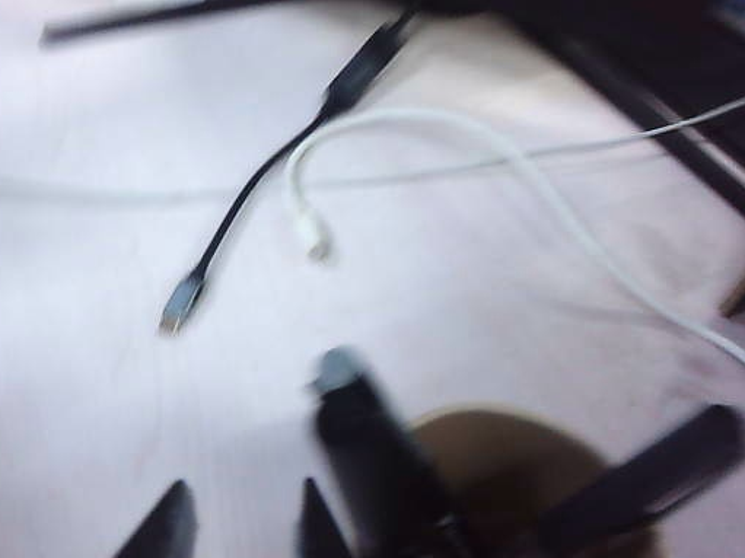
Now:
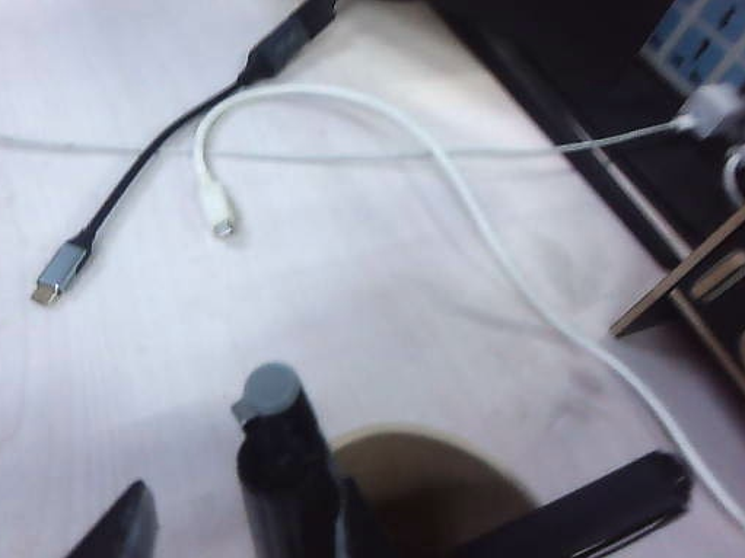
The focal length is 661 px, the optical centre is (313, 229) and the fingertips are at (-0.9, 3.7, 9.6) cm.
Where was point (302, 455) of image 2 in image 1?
[366, 415]
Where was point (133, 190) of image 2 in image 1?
[235, 227]
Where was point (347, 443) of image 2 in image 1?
[428, 421]
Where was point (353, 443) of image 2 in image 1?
[434, 421]
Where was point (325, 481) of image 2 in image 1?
[386, 434]
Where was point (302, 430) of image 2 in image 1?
[366, 396]
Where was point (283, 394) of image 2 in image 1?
[350, 369]
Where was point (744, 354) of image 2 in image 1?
out of view
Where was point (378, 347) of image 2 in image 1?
[474, 346]
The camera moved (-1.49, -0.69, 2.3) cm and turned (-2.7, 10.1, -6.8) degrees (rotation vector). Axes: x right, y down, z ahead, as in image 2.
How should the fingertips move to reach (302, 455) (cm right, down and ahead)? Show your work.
Same point in image 1: (366, 415)
Lens distortion: small
With the camera's turn undone = (366, 415) rotated by (2.7, -10.1, 6.8) degrees = (229, 381)
Parallax in y = 381 - 455 = -74 px
Pixels from centre = 381 - 229 = 152 px
Depth = (focal length * move down - pixels from centre * move ahead) / parallax = (661 * (-0.69) - 152 * 2.3) / (-74) = (-456.09 - 349.6) / (-74) = -805.69 / (-74) = 10.9 cm
Right of the camera = (x - centre x) * depth / focal length = (302 - 313) * 10.9 / 661 = -0.2 cm
Down from the camera = (y - centre y) * depth / focal length = (455 - 229) * 10.9 / 661 = 3.7 cm
From the fingertips = (right, down, depth) - fingertips = (-0.2, 3.7, 10.9) - (-0.9, 3.7, 9.6) = (0.7, 0.0, 1.3) cm
Would the fingertips close on that exact spot? maybe
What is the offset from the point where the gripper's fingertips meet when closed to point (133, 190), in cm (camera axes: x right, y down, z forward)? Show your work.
Same point in image 1: (235, 227)
Lens distortion: small
With the camera's turn undone = (235, 227) rotated by (2.7, -10.1, 6.8) degrees = (116, 178)
Parallax in x = 116 - 133 = -17 px
Pixels from centre = 116 - 313 = -197 px
Depth = (focal length * move right - pixels from centre * move ahead) / parallax = (661 * (-1.49) - (-197) * 2.3) / (-17) = (-984.89 - (-453.1)) / (-17) = -531.79 / (-17) = 31.3 cm
Right of the camera = (x - centre x) * depth / focal length = (133 - 313) * 31.3 / 661 = -8.5 cm
Down from the camera = (y - centre y) * depth / focal length = (190 - 229) * 31.3 / 661 = -1.8 cm
From the fingertips = (right, down, depth) - fingertips = (-8.5, -1.8, 31.3) - (-0.9, 3.7, 9.6) = (-7.6, -5.5, 21.7) cm
Would the fingertips close on that exact spot? no
